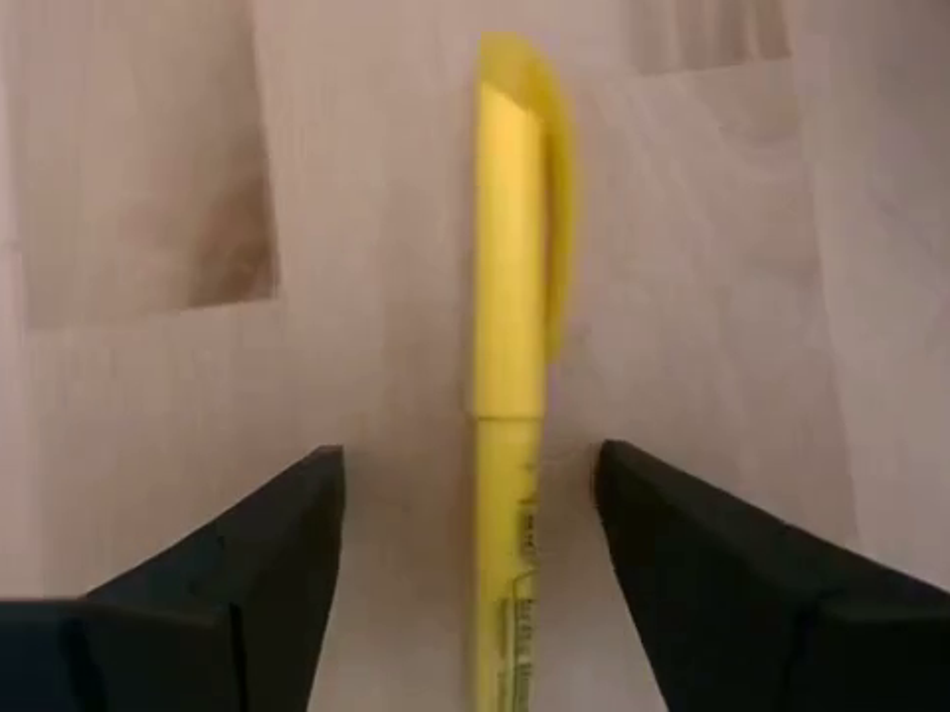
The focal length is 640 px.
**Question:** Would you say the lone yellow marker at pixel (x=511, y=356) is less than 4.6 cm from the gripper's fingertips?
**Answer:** yes

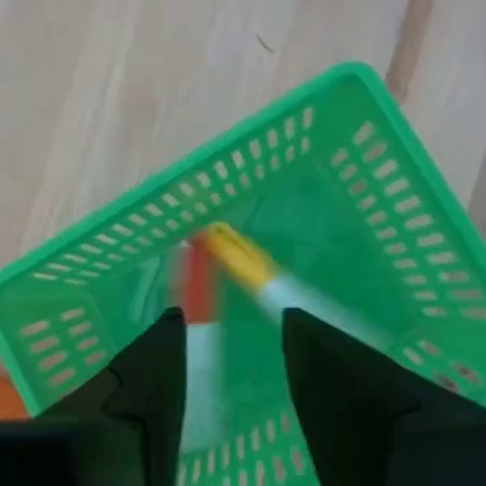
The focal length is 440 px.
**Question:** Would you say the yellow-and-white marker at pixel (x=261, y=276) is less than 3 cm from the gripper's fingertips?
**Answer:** no

